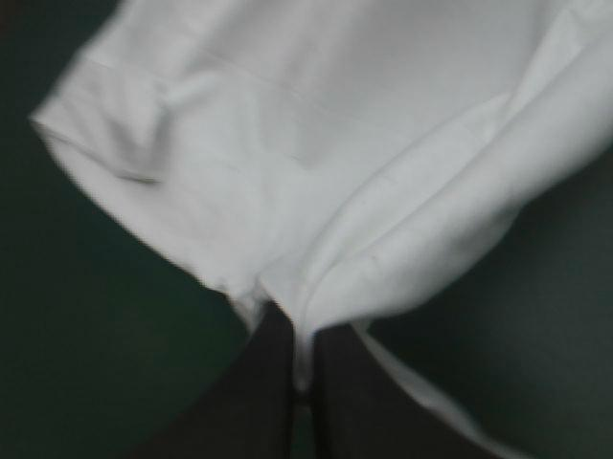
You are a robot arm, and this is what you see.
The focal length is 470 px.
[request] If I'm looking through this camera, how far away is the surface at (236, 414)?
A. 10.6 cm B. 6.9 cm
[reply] B.
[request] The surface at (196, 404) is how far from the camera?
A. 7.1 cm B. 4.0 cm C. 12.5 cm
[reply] A.
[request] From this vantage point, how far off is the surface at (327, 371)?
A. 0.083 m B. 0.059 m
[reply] A.
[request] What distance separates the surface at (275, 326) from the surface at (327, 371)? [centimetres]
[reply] 1.9 cm.
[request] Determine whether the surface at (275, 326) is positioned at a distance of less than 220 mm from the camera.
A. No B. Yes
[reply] B.
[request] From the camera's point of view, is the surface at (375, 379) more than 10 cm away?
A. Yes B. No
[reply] B.
